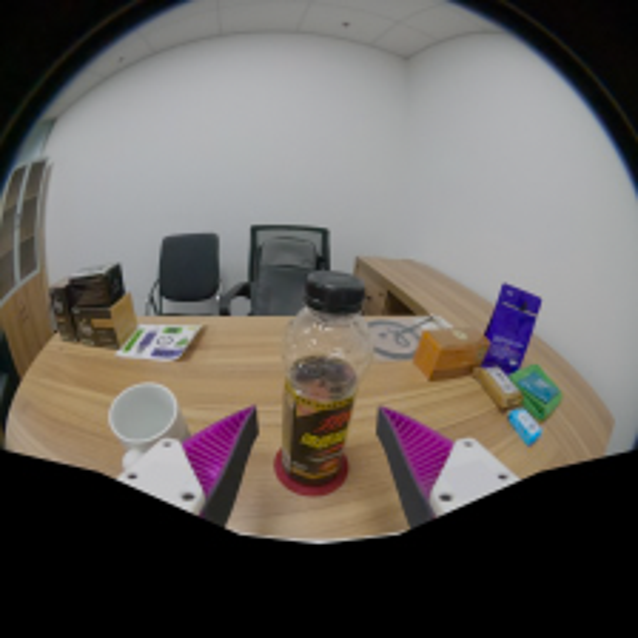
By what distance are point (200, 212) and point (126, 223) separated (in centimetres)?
62.0

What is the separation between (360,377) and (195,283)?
1374mm

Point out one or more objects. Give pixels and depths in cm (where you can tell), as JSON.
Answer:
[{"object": "book", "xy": [158, 343], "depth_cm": 44.8}, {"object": "clear bottle", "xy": [320, 417]}, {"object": "wooden table", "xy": [428, 405], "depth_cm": 37.4}, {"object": "dark box", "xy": [92, 303]}, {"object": "purple box", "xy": [514, 323], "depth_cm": 43.6}, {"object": "white cup", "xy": [140, 417], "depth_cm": 22.3}]

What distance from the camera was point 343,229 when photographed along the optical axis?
1685 mm

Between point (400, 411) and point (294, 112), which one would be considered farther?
point (294, 112)

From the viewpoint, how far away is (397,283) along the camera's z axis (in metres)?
0.986

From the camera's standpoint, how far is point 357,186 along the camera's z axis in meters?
1.561

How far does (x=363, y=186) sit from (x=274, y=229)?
78.0 centimetres

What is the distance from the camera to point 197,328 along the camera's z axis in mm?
516

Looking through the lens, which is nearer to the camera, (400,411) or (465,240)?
(400,411)

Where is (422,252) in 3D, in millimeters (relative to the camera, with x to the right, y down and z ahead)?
(668, -428, 1492)

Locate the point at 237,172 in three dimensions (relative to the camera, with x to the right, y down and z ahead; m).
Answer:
(-0.538, -0.945, 1.353)

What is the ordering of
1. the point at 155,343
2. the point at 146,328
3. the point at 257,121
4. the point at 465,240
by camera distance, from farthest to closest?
1. the point at 257,121
2. the point at 465,240
3. the point at 146,328
4. the point at 155,343

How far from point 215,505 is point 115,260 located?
2060 mm

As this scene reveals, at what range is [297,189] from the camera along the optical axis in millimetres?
1497

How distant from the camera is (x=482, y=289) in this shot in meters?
1.022

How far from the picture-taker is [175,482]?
0.200ft

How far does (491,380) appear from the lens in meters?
0.392
